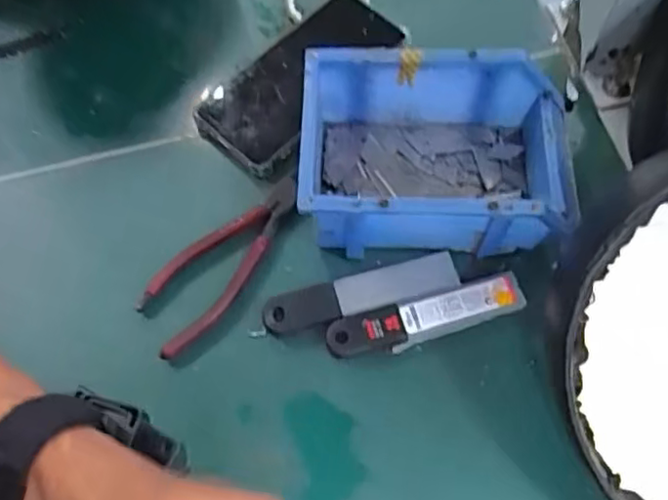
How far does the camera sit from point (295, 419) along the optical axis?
15.62 inches

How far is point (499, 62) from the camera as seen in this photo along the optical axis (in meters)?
0.410

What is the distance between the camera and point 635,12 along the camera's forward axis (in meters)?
0.440

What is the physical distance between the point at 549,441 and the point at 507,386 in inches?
1.57

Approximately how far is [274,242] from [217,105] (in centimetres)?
11.7

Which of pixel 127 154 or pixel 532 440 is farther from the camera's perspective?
pixel 127 154

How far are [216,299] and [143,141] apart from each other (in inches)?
5.67

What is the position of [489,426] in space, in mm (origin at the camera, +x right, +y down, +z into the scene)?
(95, 108, 389)

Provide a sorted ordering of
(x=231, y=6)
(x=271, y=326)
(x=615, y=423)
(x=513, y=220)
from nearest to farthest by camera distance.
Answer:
(x=615, y=423)
(x=513, y=220)
(x=271, y=326)
(x=231, y=6)

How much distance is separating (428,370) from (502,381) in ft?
0.152

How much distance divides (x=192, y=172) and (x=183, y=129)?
39 millimetres

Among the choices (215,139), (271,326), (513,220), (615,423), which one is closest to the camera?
(615,423)

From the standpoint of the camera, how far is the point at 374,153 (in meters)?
0.466

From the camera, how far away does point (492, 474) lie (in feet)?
1.254

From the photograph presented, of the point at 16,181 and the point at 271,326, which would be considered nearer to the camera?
the point at 271,326

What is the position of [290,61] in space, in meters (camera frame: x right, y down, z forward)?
(-0.033, -0.143, 0.480)

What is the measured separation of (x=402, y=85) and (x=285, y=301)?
0.170 metres

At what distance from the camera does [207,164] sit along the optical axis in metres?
0.470

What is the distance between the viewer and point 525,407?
390 millimetres

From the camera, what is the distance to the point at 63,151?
0.484 meters

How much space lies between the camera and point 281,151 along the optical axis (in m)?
0.467

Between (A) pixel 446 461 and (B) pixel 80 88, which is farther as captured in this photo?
(B) pixel 80 88

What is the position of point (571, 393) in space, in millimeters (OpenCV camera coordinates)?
(122, 74, 328)
